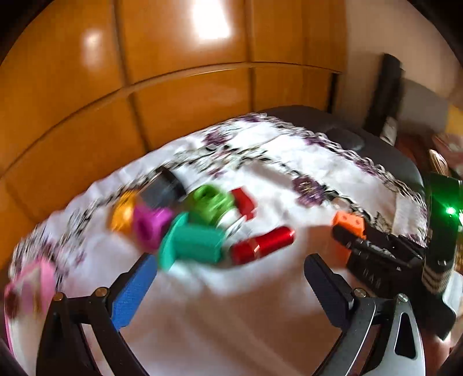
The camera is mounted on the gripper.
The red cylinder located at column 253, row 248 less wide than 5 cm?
Yep.

